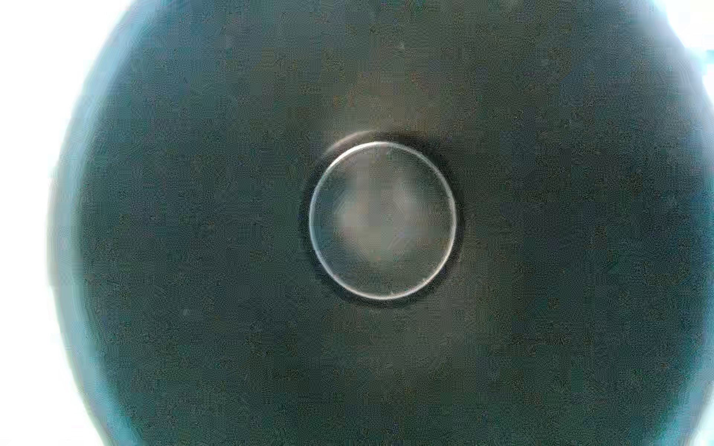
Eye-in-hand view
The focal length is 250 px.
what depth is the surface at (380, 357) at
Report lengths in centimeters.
7.7cm.
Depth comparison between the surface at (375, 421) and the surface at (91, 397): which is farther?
The surface at (375, 421).
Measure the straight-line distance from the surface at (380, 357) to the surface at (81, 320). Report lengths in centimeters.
6.6cm.
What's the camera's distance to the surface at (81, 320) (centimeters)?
3.9cm.
